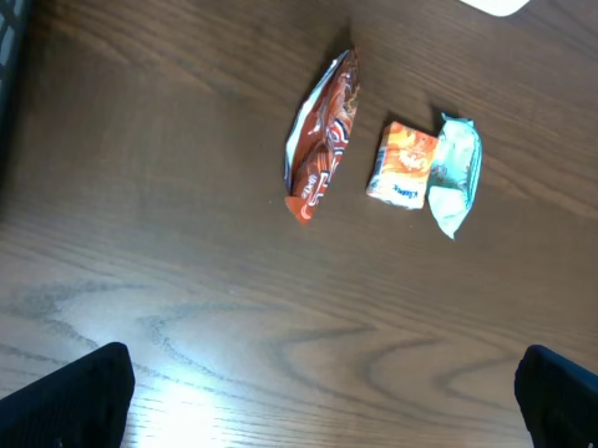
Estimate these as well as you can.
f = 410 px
<question>I need to know which of the spot at pixel [571, 418] and the spot at pixel [551, 66] is farther from the camera.</question>
<answer>The spot at pixel [551, 66]</answer>
<question>Estimate the distance that separates the spot at pixel [233, 28] and the spot at pixel [551, 66]. Round it.</question>
<answer>37 cm</answer>
<question>Could you estimate how far the spot at pixel [293, 116] is from the camera? Round it.</question>
<answer>39 cm</answer>
<question>How far is it from the spot at pixel [571, 418] over to the spot at pixel [293, 116]? Round it.</question>
<answer>35 cm</answer>
<question>Estimate the distance between the camera and the spot at pixel [439, 91]. Round it.</question>
<answer>43 cm</answer>
<question>Could you work out the distance between the spot at pixel [295, 319] and the spot at pixel [439, 91]? Round it.</question>
<answer>28 cm</answer>
<question>camera to the spot at pixel [295, 319] distance pls
Round it.</question>
<answer>40 cm</answer>
<question>Give me the range from the camera to the spot at pixel [233, 28]. Round it.</question>
<answer>38 cm</answer>
